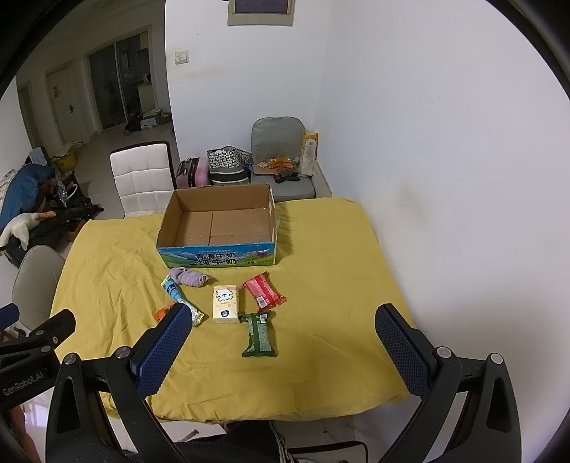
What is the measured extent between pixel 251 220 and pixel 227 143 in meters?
0.997

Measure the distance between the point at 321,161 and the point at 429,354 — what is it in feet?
4.486

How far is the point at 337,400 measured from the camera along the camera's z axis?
1.373 ft

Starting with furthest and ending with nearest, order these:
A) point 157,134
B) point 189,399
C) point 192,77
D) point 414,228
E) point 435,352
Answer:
1. point 157,134
2. point 192,77
3. point 414,228
4. point 189,399
5. point 435,352

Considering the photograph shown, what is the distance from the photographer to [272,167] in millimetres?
1465

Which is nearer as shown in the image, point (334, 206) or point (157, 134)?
point (334, 206)

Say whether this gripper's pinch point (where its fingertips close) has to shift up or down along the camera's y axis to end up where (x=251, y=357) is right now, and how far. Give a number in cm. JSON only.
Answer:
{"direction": "down", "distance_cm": 24.5}

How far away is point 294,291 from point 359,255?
0.239m

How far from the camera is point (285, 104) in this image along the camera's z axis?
1.282 m

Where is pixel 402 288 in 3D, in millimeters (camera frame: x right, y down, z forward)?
(365, 144, 591)

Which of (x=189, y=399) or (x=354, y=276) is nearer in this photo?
(x=189, y=399)

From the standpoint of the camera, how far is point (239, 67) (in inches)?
40.96

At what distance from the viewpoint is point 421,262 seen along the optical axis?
0.503 m

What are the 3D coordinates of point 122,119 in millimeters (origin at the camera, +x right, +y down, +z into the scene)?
(-3442, -2601, 3196)

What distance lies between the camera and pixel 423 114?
0.416 metres

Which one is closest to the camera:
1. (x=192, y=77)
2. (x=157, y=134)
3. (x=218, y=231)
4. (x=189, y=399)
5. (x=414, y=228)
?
(x=189, y=399)

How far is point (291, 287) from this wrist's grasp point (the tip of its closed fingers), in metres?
0.484

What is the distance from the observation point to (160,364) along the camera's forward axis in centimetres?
7.4

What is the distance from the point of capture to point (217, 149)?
4.380 feet

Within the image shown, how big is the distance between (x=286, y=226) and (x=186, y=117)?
1.175 metres

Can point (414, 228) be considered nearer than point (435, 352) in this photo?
No

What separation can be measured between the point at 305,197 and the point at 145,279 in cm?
105.9

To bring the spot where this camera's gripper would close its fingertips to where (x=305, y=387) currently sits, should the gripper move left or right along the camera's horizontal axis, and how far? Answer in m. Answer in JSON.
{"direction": "right", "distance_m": 0.051}

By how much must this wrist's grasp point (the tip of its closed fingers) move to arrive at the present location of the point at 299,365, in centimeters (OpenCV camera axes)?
(3.9, 26.3, 33.8)

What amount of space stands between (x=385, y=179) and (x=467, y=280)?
429 millimetres

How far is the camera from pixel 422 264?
50.1 centimetres

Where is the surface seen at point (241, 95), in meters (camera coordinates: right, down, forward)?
(-0.277, -0.958, 1.199)
